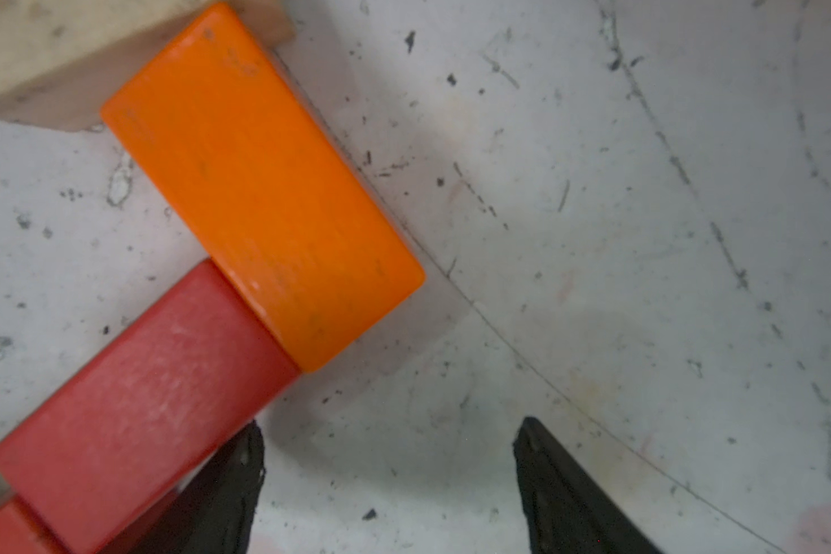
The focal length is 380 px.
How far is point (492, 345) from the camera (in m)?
0.103
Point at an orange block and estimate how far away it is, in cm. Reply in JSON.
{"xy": [210, 120], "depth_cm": 6.7}
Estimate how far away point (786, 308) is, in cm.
10.3
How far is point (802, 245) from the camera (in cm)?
10.2
